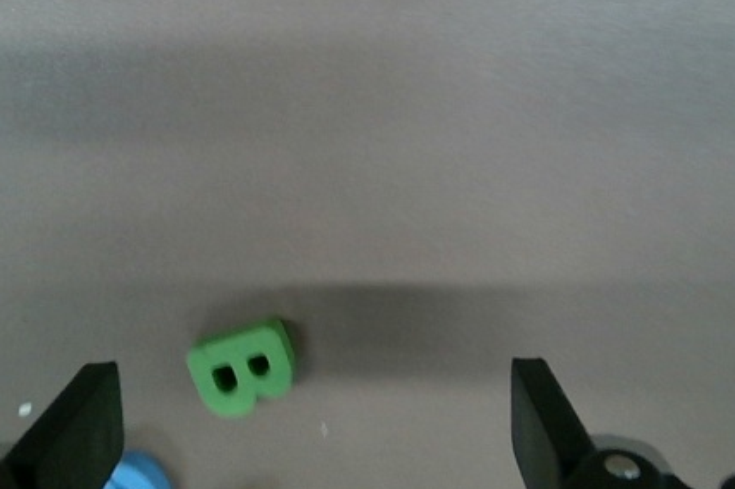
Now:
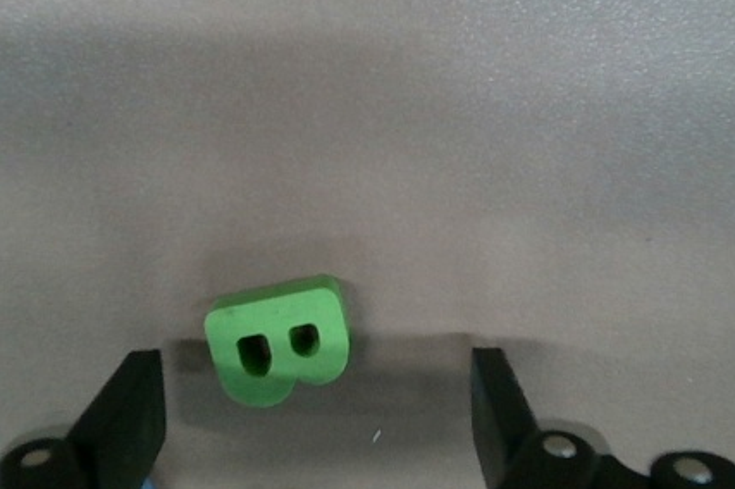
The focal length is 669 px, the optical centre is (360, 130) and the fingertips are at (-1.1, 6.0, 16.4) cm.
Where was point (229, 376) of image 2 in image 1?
[207, 393]
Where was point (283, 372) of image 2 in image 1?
[246, 391]
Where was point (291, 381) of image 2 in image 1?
[252, 397]
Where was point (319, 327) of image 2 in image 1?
[269, 358]
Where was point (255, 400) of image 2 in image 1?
[228, 411]
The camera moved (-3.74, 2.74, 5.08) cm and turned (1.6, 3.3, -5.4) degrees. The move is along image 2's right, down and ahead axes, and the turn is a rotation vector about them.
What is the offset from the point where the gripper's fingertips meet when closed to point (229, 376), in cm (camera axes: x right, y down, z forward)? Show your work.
In image 1: (207, 393)
Lens distortion: small
Corrected for the turn = (207, 393) rotated by (-1.6, -3.3, 5.4) degrees = (138, 401)
Shift in x = 138 − 229 = -91 px
Pixels from centre = 138 − 360 = -222 px
Depth = (focal length × move right − pixels from centre × move ahead) ÷ shift = (669 × (-3.74) − (-222) × 5.08) ÷ (-91) = (-2502.06 − (-1127.76)) ÷ (-91) = -1374.3 ÷ (-91) = 15.1 cm
Right of the camera = (x − centre x) × depth ÷ focal length = (229 − 360) × 15.1 ÷ 669 = -3.0 cm
Down from the camera = (y − centre y) × depth ÷ focal length = (376 − 130) × 15.1 ÷ 669 = 5.6 cm
From the fingertips = (right, down, depth) − fingertips = (-3.0, 5.6, 15.1) − (-1.1, 6.0, 16.4) = (-1.9, -0.4, -1.3) cm
Between the fingers? yes
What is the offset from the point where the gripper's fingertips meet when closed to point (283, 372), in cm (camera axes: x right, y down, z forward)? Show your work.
In image 1: (246, 391)
Lens distortion: small
Corrected for the turn = (246, 391) rotated by (-1.6, -3.3, 5.4) degrees = (179, 402)
Shift in x = 179 − 283 = -104 px
Pixels from centre = 179 − 360 = -181 px
Depth = (focal length × move right − pixels from centre × move ahead) ÷ shift = (669 × (-3.74) − (-181) × 5.08) ÷ (-104) = (-2502.06 − (-919.48)) ÷ (-104) = -1582.58 ÷ (-104) = 15.2 cm
Right of the camera = (x − centre x) × depth ÷ focal length = (283 − 360) × 15.2 ÷ 669 = -1.7 cm
Down from the camera = (y − centre y) × depth ÷ focal length = (372 − 130) × 15.2 ÷ 669 = 5.5 cm
From the fingertips = (right, down, depth) − fingertips = (-1.7, 5.5, 15.2) − (-1.1, 6.0, 16.4) = (-0.6, -0.5, -1.2) cm
Between the fingers? yes
